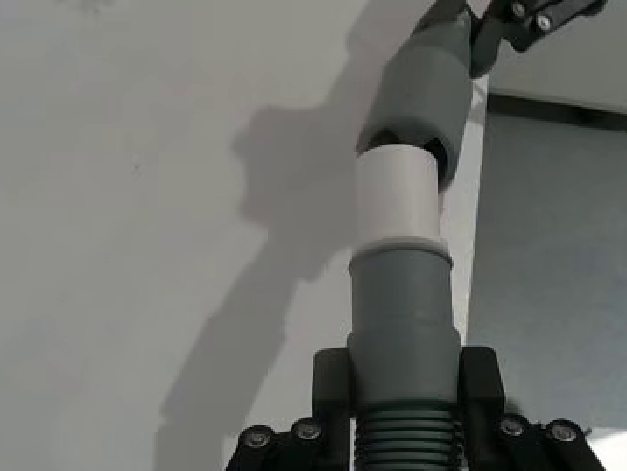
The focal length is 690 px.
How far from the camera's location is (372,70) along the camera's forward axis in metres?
0.39

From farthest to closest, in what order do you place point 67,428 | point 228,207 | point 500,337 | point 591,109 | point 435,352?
point 591,109, point 500,337, point 228,207, point 67,428, point 435,352

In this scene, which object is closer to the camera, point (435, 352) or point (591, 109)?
point (435, 352)

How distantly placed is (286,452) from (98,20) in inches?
11.24

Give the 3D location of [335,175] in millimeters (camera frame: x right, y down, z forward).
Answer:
(11, -29, 342)

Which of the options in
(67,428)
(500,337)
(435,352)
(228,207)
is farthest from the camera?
(500,337)

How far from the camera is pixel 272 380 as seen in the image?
10.85 inches

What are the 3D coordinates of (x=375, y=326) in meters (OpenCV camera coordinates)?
(0.016, 0.023, 0.169)

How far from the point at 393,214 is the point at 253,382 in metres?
0.12

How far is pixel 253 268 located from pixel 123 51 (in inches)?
5.35

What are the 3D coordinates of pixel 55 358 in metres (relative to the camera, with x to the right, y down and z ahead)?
(-0.095, 0.046, 0.262)

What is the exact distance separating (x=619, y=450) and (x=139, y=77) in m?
0.71

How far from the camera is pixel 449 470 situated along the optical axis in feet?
0.50

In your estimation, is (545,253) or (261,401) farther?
(545,253)

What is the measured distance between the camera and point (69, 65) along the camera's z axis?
345 millimetres

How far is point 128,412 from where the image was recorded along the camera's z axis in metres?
0.26

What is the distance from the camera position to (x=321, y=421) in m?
0.16

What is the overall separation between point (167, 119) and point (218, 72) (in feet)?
0.14

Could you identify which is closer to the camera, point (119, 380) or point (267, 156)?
point (119, 380)

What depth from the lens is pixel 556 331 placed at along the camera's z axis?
1.15 metres

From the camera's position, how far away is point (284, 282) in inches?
11.89

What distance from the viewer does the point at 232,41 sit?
0.38 meters

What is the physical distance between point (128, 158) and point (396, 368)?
201mm
